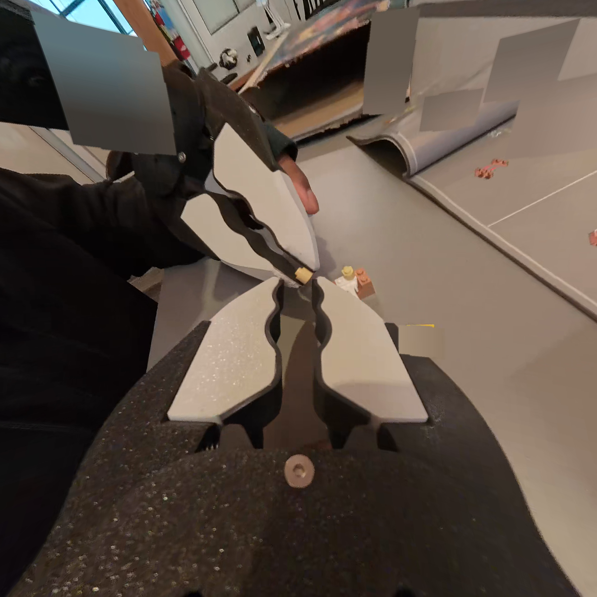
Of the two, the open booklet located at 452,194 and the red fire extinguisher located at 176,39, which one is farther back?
The red fire extinguisher.
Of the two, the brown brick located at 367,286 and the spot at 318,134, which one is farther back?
The spot at 318,134.
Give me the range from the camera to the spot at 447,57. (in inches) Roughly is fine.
Around 14 inches.
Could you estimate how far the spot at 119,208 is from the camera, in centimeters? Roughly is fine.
Around 31 centimeters.
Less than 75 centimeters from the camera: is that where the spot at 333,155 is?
Yes.
